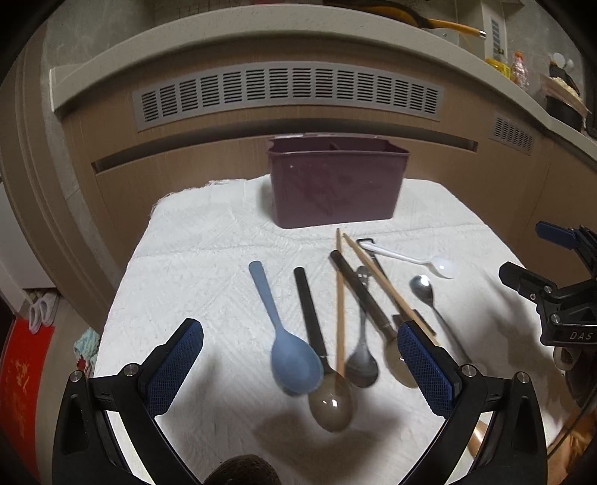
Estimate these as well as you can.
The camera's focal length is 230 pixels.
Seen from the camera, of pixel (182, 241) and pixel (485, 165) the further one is pixel (485, 165).
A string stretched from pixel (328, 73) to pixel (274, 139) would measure 0.164 m.
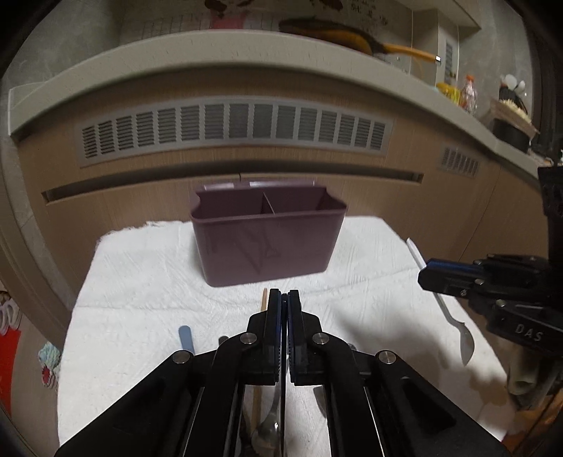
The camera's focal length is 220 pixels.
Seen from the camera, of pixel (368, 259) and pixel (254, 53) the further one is pixel (368, 259).
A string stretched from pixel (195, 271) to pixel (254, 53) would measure 0.323 m.
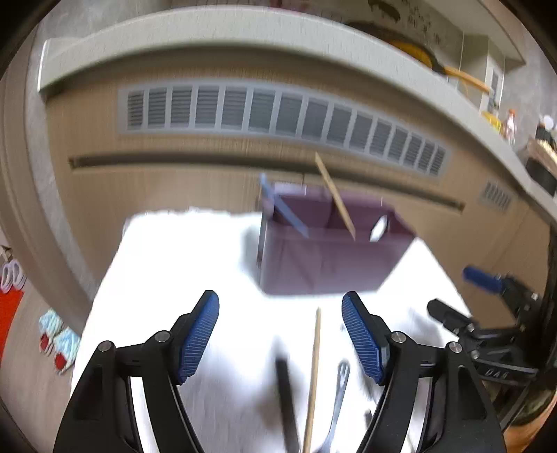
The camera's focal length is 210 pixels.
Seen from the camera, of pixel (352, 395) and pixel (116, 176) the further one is pixel (116, 176).
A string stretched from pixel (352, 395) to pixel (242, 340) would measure 0.131 m.
